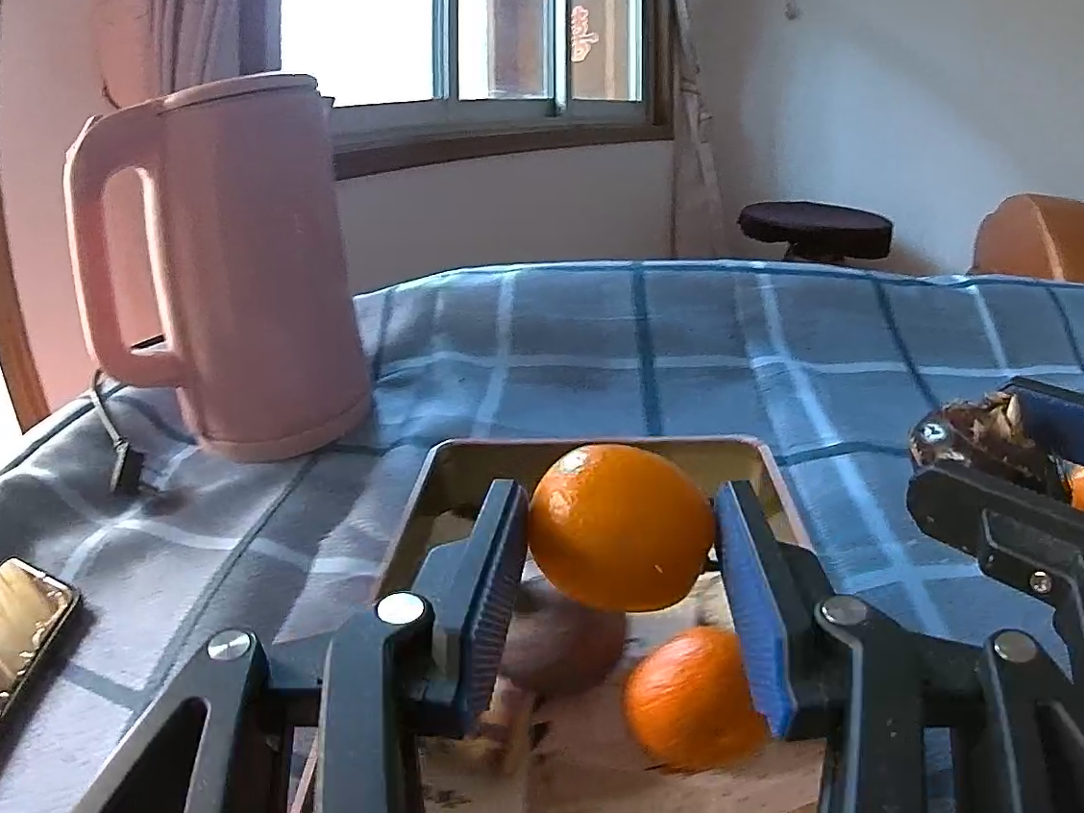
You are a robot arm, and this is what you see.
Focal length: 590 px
Prompt: In this image, which is closer: the orange located at (x=623, y=532) or the pink kettle?
Response: the orange

Prompt: From this photo, how wide is the orange located at (x=623, y=532) (centimetres)?
Response: 3.7 centimeters

Prompt: Tell me how far it is between the orange located at (x=623, y=532) and the pink kettle located at (x=265, y=363). (in centimetres)
Response: 28.8 centimeters

